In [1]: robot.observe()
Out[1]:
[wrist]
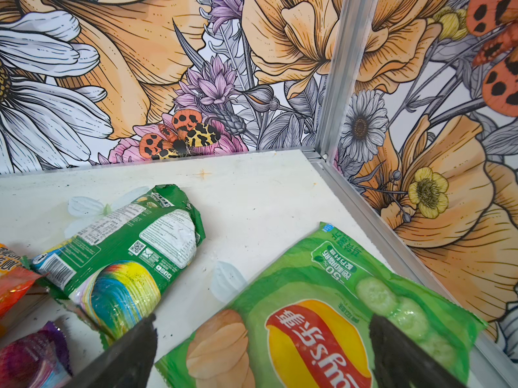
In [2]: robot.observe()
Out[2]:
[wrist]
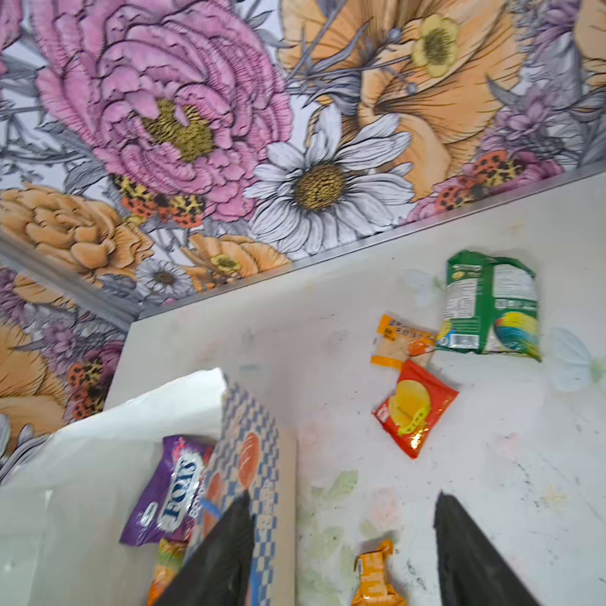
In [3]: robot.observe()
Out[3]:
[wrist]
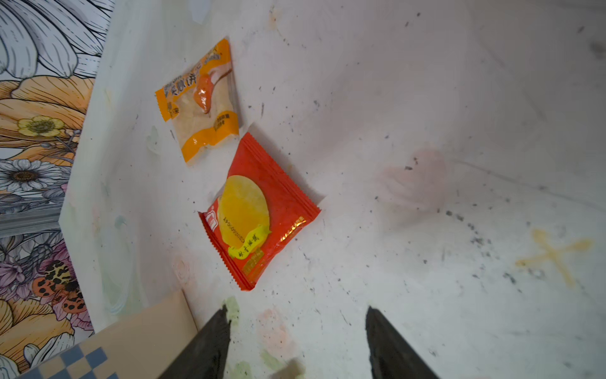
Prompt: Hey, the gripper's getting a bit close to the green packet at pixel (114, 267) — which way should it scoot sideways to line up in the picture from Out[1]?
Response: left

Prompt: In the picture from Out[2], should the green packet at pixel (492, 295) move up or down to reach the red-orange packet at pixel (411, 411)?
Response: down

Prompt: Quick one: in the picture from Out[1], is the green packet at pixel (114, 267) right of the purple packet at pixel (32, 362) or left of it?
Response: right

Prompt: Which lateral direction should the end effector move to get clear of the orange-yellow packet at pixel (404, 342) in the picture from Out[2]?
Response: left

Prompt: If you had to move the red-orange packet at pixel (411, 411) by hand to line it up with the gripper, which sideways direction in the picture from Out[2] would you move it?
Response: left

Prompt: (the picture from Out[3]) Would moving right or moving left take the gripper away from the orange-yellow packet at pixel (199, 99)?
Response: right

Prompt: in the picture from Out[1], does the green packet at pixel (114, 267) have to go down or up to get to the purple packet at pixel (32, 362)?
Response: down

